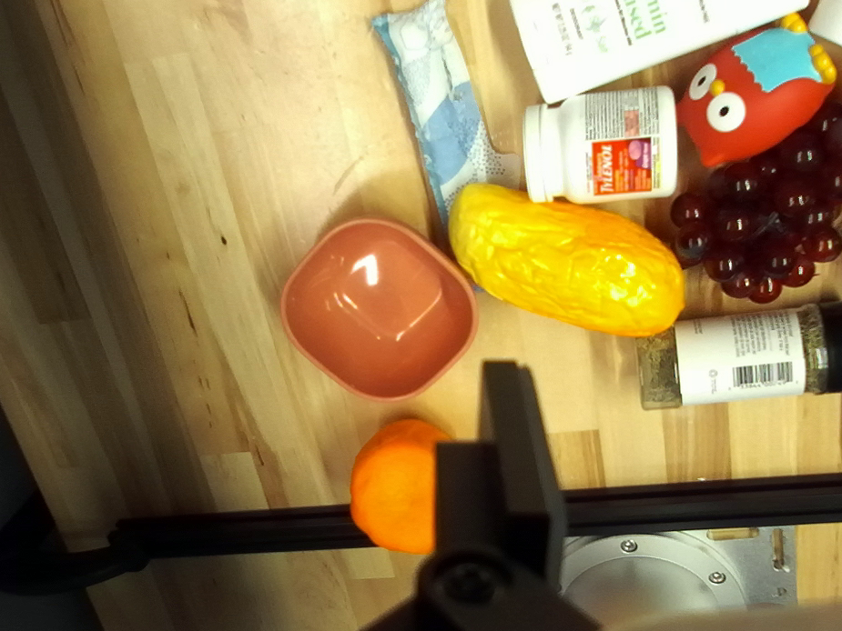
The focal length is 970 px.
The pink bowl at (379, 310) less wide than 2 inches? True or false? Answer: false
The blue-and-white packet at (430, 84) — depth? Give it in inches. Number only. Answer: 18
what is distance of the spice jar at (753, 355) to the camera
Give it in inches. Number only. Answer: 18
